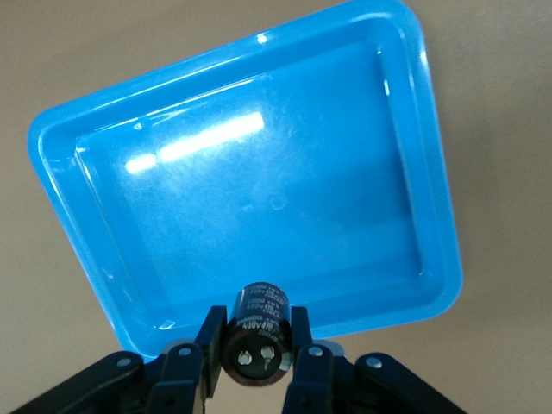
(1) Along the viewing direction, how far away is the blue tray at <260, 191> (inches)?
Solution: 12.0 inches
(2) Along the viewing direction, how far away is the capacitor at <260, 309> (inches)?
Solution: 5.9 inches
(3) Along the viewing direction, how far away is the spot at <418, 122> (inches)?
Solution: 9.8 inches
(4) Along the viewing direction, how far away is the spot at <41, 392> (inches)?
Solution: 15.9 inches
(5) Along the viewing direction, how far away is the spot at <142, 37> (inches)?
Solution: 10.9 inches
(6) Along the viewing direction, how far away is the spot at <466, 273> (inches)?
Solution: 12.2 inches
